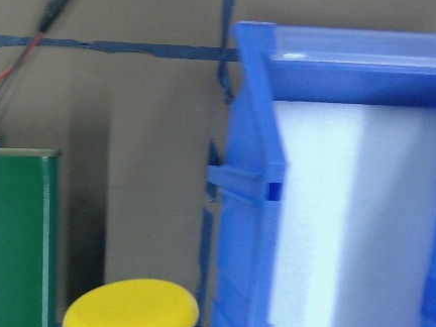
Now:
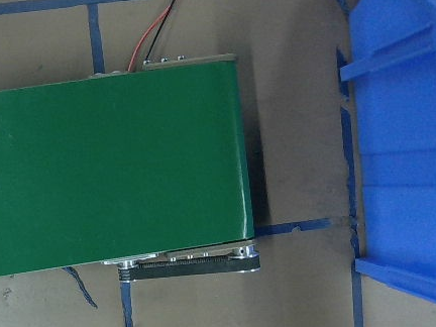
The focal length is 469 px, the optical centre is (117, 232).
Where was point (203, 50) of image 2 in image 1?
[52, 119]
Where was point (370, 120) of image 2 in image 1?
[225, 236]
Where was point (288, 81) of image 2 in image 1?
[147, 170]
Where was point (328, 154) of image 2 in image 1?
[181, 258]
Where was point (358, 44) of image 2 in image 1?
[228, 146]
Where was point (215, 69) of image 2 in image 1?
[29, 163]
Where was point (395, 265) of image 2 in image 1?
out of view
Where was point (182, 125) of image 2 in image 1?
out of view
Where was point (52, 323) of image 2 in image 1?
out of view
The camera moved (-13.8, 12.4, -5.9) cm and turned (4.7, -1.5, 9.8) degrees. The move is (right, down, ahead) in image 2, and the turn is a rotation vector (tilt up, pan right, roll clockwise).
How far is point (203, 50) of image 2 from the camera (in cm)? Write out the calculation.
Same point in image 1: (52, 119)
Lens distortion: small
Corrected for the turn = (52, 119) rotated by (-4.7, 1.5, -9.8) degrees = (51, 171)
Parallax in x = 51 - 203 = -152 px
Pixels from centre = 51 - 117 = -66 px
Depth = (focal length * move right - pixels from centre * move ahead) / parallax = (469 * (-13.8) - (-66) * (-5.9)) / (-152) = (-6472.2 - 389.4) / (-152) = -6861.6 / (-152) = 45.1 cm
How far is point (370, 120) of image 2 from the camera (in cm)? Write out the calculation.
Same point in image 1: (225, 236)
Lens distortion: small
Corrected for the turn = (225, 236) rotated by (-4.7, 1.5, -9.8) degrees = (241, 255)
Parallax in y = 255 - 120 = 135 px
Pixels from centre = 255 - 232 = 23 px
Depth = (focal length * move down - pixels from centre * move ahead) / parallax = (469 * 12.4 - 23 * (-5.9)) / 135 = (5815.6 - (-135.7)) / 135 = 5951.3 / 135 = 44.1 cm
